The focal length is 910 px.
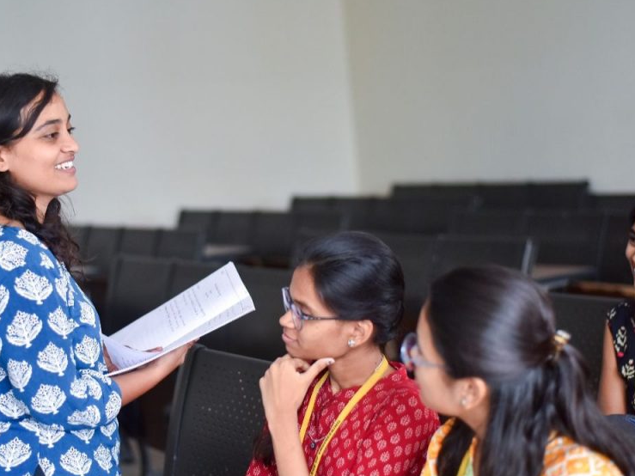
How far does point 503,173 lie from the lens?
25.0 ft

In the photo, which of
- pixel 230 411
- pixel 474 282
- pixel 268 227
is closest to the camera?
pixel 474 282

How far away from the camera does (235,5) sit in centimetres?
808

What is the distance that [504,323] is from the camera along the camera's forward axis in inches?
44.8

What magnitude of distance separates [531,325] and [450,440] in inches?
9.1

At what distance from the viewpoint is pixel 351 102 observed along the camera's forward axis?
8.97 metres

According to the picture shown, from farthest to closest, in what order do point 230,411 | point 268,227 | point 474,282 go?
point 268,227 → point 230,411 → point 474,282

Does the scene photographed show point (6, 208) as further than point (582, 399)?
Yes

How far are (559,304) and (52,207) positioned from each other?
54.5 inches

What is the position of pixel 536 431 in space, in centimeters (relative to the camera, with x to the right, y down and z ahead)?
(27, 24, 115)

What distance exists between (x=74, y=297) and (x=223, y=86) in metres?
6.69

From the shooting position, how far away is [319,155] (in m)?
8.75

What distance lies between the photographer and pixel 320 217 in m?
5.33

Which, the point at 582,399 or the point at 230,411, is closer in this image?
the point at 582,399

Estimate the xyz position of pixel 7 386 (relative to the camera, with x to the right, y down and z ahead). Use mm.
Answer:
(-509, 243, 1467)

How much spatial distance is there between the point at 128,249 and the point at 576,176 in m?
3.63

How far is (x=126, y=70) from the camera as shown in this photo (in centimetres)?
740

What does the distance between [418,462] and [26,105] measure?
0.89 meters

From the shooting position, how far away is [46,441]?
148cm

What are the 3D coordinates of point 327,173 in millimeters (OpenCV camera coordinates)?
(99, -631, 8824)

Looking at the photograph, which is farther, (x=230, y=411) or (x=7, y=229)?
(x=230, y=411)

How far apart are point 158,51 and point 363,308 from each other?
21.1 ft

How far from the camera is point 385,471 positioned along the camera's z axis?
1.45 metres
